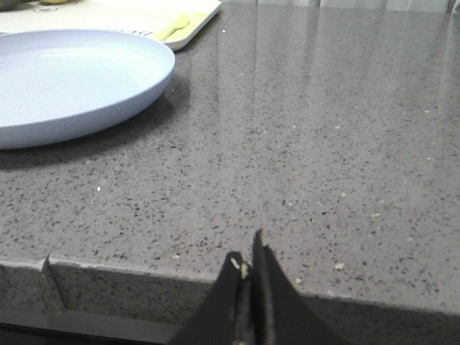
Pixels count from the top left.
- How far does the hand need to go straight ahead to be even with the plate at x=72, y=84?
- Approx. 0.263 metres
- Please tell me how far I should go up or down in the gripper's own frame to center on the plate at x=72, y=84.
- Up by 0.026 metres
